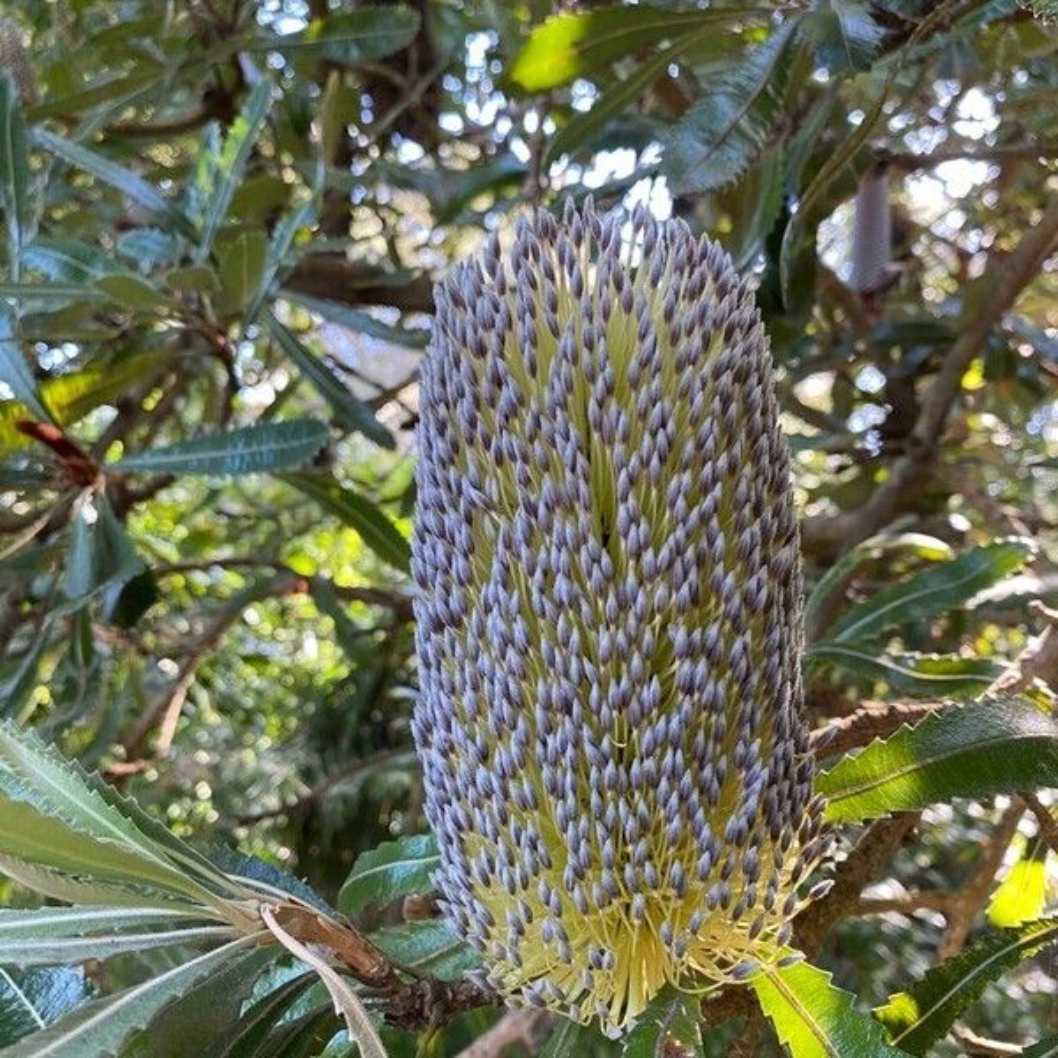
Q: What width must the gripper clear to close on the twig at (979,882) (m)?
A: 0.007 meters
Q: What's the depth of the twig at (979,882) in this frame?
(A) 0.970 meters
(B) 0.557 meters
A: B
